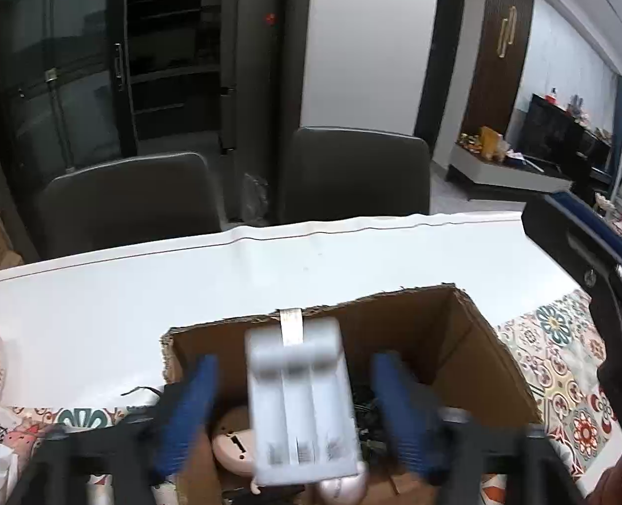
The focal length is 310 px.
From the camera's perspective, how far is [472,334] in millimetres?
219

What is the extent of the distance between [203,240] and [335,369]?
1.378 ft

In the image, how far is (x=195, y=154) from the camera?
19.64 inches

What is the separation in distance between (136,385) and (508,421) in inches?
14.48

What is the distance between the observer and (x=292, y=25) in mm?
945

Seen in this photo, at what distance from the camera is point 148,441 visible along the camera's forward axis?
61 mm

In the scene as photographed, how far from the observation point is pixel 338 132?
67.3cm

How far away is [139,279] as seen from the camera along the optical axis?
401 millimetres

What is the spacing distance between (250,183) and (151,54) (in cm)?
211.1

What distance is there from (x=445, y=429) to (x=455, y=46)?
10.184 ft

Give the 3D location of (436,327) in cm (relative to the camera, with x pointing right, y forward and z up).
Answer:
(11.8, 26.2, -6.8)

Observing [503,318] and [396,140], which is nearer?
[503,318]

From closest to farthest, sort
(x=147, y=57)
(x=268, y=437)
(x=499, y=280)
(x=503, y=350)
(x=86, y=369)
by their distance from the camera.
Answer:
(x=268, y=437)
(x=503, y=350)
(x=86, y=369)
(x=499, y=280)
(x=147, y=57)

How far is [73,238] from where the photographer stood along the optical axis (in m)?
0.46

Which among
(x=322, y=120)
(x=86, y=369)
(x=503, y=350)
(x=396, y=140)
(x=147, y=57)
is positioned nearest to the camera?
(x=503, y=350)

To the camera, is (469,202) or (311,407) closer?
(311,407)

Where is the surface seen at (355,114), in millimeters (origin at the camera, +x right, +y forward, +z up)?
(203, 1271, 628)

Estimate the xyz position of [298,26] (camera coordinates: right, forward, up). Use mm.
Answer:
(-36, 948, 884)

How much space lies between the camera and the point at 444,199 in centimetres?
232.2

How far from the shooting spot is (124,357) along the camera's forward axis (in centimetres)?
30.2

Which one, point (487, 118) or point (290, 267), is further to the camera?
point (487, 118)

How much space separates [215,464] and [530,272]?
25.04 inches

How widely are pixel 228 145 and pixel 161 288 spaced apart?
4.013 ft
